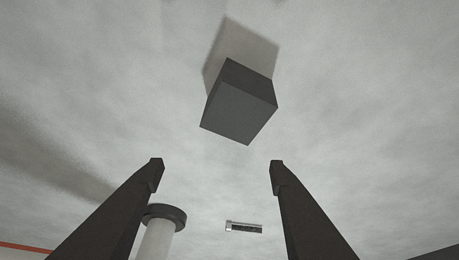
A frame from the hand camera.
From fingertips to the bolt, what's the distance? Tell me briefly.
Something like 33.2cm.
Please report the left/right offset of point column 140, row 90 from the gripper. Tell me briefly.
9.2cm to the left to line up with point column 140, row 90.
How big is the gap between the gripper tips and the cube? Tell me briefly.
Close to 5.8cm.
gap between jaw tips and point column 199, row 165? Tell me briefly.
The fingertips are 17.8cm from point column 199, row 165.
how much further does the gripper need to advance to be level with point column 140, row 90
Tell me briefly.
Still 11.0cm.
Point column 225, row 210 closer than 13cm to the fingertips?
no
